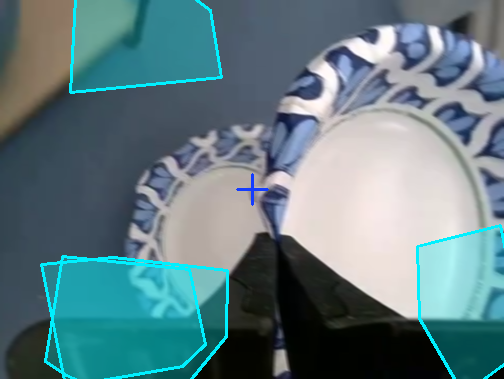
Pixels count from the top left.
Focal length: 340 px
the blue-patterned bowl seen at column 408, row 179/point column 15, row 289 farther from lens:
point column 15, row 289
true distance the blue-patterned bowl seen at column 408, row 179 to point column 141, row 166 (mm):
214
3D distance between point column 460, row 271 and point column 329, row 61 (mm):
126
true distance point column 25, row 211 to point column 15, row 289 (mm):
56
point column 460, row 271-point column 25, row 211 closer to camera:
point column 460, row 271
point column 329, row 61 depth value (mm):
120
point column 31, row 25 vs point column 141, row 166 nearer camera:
point column 31, row 25
